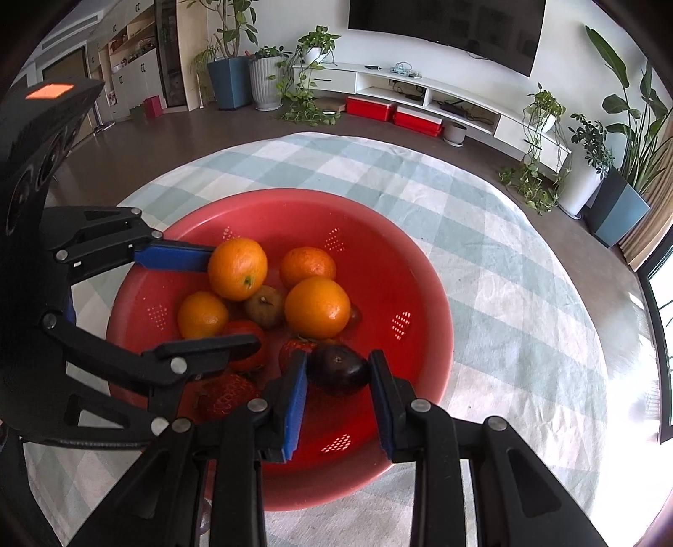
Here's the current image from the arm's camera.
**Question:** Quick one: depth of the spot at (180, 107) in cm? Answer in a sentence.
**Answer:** From where the picture was taken, the spot at (180, 107) is about 189.2 cm away.

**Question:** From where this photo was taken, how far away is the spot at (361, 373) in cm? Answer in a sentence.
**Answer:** From the lens, the spot at (361, 373) is about 10.4 cm away.

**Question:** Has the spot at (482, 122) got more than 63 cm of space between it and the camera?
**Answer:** yes

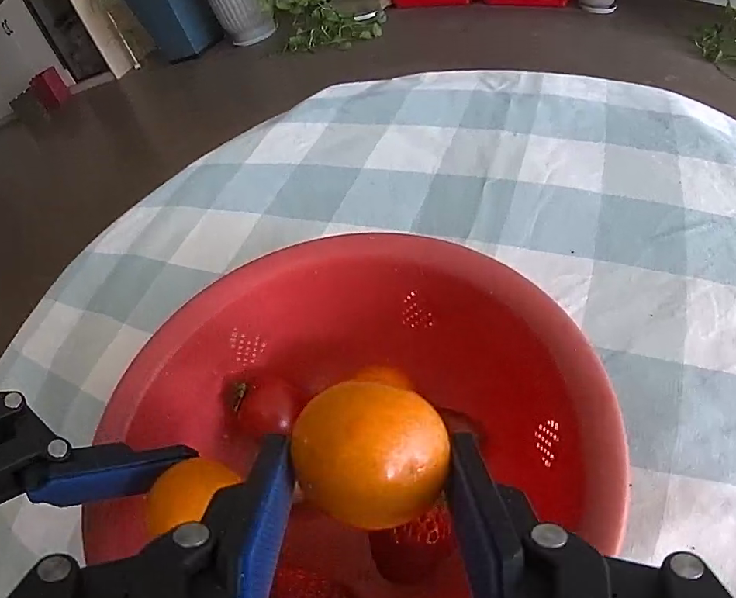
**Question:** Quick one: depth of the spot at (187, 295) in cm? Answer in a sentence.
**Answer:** From where the picture was taken, the spot at (187, 295) is about 29.3 cm away.

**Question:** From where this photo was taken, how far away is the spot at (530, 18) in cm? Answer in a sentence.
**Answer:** From the lens, the spot at (530, 18) is about 152.1 cm away.

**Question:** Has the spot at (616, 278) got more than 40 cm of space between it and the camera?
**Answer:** no

